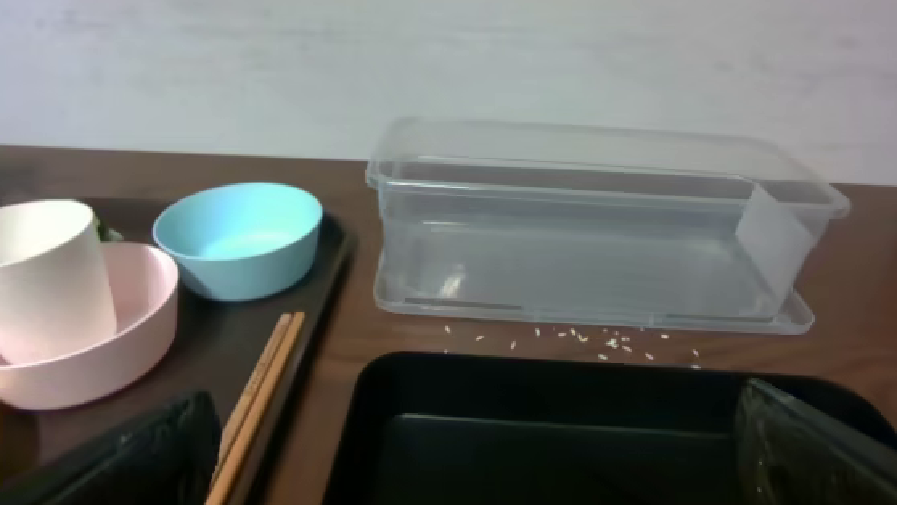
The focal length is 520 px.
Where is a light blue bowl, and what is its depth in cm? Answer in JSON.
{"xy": [238, 232], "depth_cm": 43.1}
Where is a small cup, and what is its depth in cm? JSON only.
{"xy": [31, 275], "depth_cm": 25.9}
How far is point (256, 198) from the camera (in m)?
0.431
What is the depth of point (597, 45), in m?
0.549
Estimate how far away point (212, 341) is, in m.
0.340
